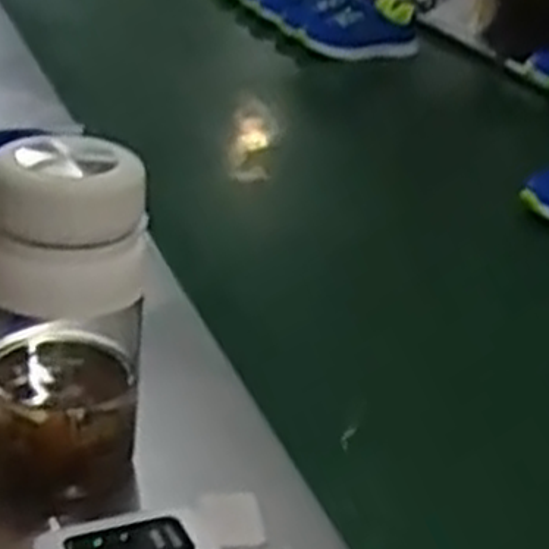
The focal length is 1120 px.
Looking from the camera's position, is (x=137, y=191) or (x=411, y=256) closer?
(x=137, y=191)

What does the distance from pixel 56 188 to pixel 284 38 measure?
4.081 ft

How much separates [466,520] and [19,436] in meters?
0.28

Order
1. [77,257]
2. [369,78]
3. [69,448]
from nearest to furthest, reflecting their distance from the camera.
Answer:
[77,257], [69,448], [369,78]

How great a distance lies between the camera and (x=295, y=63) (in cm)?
182.5

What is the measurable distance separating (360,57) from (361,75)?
2.8cm

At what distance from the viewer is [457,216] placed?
1.82 metres

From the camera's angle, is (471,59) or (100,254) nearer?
(100,254)

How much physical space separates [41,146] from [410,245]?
1297mm

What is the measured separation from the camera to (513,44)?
195.3cm

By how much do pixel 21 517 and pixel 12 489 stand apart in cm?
2.0

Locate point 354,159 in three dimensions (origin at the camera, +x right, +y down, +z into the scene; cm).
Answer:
(13.5, -19.5, 189.5)

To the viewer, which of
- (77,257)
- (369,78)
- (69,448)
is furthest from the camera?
(369,78)

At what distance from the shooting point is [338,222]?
6.430 feet

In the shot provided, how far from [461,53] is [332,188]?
0.33 meters

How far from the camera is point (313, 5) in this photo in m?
1.88

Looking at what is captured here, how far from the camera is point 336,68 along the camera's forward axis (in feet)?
5.96

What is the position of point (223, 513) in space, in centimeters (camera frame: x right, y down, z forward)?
(-3.1, 14.7, 69.2)

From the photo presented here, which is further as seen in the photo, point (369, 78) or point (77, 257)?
point (369, 78)

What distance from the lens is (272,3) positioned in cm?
189.8

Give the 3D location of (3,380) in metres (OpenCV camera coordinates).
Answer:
(-0.166, 0.065, 0.688)

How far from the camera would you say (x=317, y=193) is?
1.94 m

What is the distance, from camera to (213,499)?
0.70m
